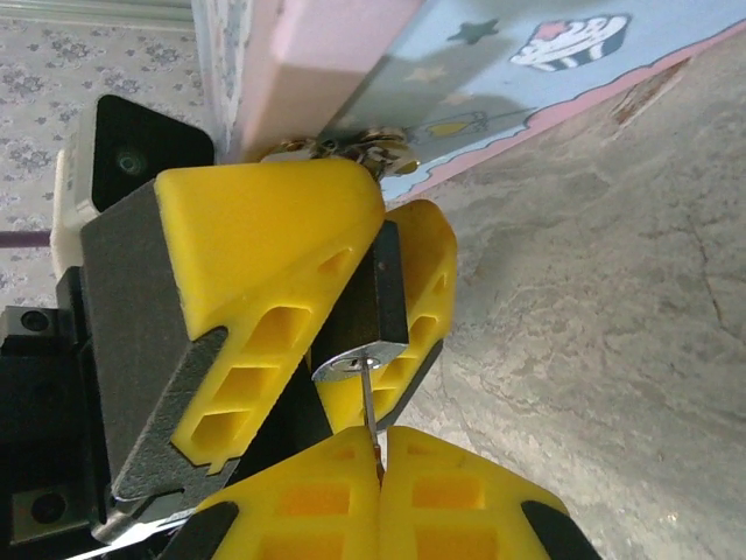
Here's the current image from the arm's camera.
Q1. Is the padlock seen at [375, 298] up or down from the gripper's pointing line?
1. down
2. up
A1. 2

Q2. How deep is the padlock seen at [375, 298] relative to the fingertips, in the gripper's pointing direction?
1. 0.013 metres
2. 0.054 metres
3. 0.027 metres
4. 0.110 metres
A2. 1

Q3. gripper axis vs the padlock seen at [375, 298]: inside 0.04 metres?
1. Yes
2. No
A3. 1

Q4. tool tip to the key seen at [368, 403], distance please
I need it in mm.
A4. 10 millimetres

